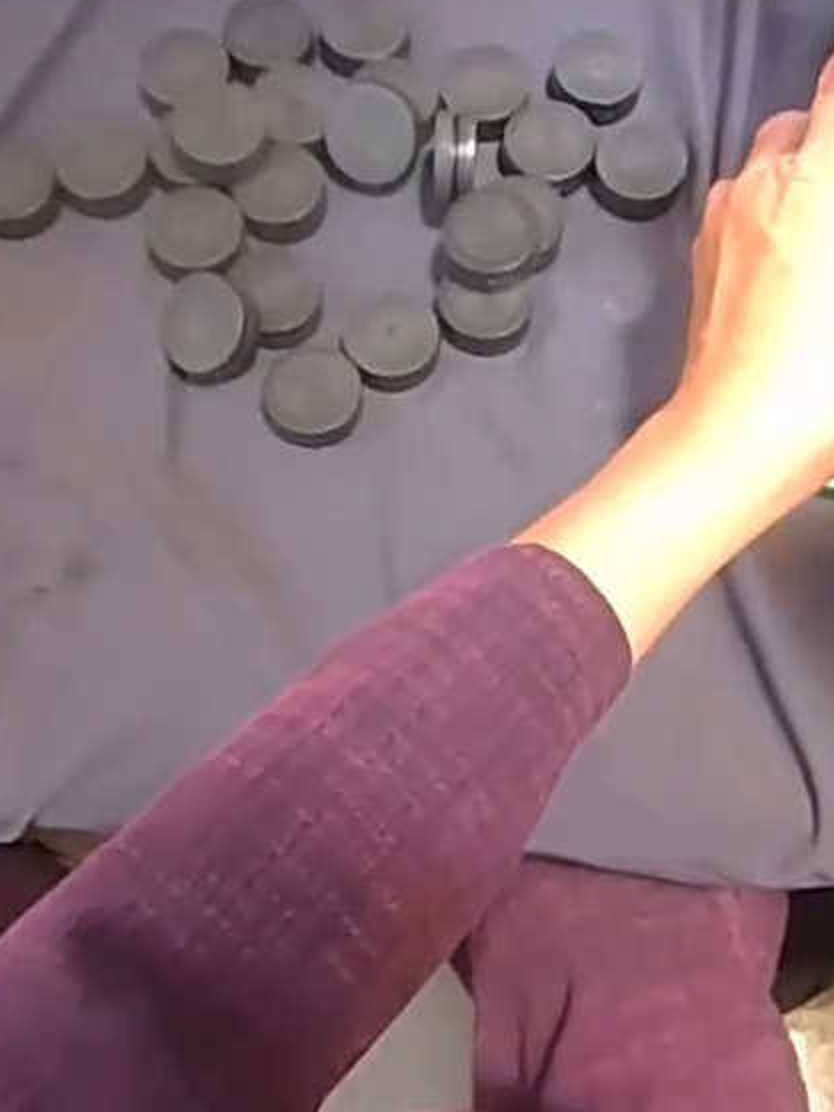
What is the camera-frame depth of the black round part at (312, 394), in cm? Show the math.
Edge pixels: (311, 342), (311, 447)
True size parallel to the image plane ≈ 3.6 cm
Size in the image = 447 − 342 = 105 px
Focal length ≈ 1240 px
Depth = focal length × true size ÷ size in the image = 1240 × 3.6 ÷ 105 = 42.5 cm
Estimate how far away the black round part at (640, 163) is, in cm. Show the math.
Edge pixels: (638, 118), (638, 221)
True size parallel to the image plane ≈ 3.7 cm
Size in the image = 221 − 118 = 103 px
Depth = focal length × true size ÷ size in the image = 1240 × 3.7 ÷ 103 = 44.5 cm
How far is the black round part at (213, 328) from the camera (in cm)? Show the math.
Edge pixels: (206, 272), (206, 385)
True size parallel to the image plane ≈ 3.9 cm
Size in the image = 385 − 272 = 113 px
Depth = focal length × true size ÷ size in the image = 1240 × 3.9 ÷ 113 = 42.8 cm
